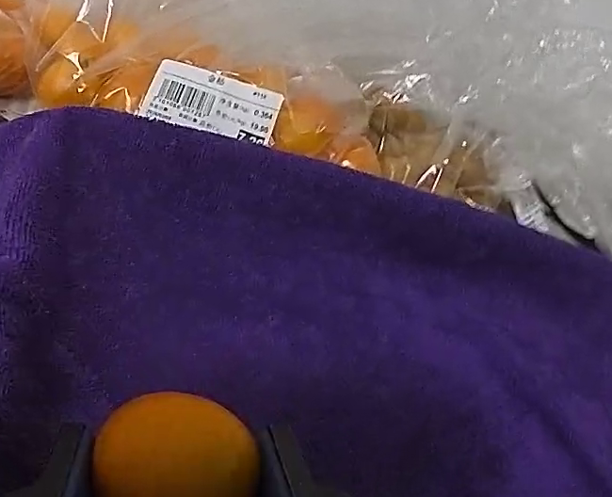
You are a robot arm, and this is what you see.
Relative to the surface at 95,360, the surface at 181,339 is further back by twenty-six millimetres.
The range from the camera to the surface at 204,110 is two hundred forty-nine millimetres.
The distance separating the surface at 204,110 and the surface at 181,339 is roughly one hundred eighteen millimetres.
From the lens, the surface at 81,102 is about two hundred thirty-two millimetres away.
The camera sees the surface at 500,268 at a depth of two hundred fifty-five millimetres.
